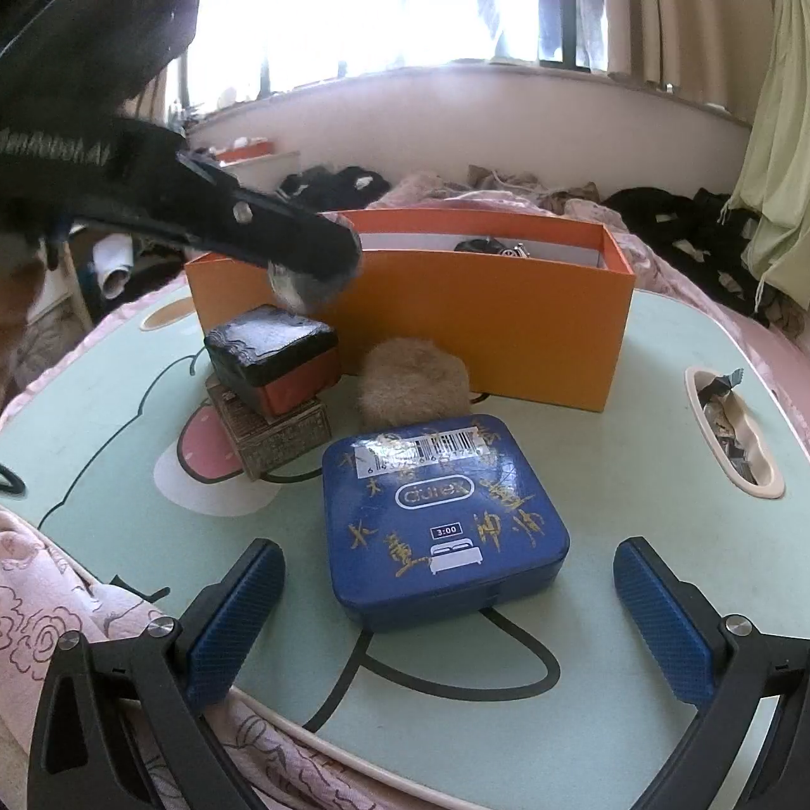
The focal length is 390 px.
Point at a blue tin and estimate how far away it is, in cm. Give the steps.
Pixel: (440, 518)
Opposite edges: (327, 542), (548, 499)
Apparent size = sqrt((548 - 327)**2 + (542 - 499)**2) = 225 px
True size ~ 6.3 cm
Depth = focal length * true size / apparent size = 390 * 6.3 / 225 = 10.9 cm
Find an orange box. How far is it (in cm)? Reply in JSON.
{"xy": [535, 330], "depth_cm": 15.3}
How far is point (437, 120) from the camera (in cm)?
107.1
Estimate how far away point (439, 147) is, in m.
1.138
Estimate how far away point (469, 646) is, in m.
0.094
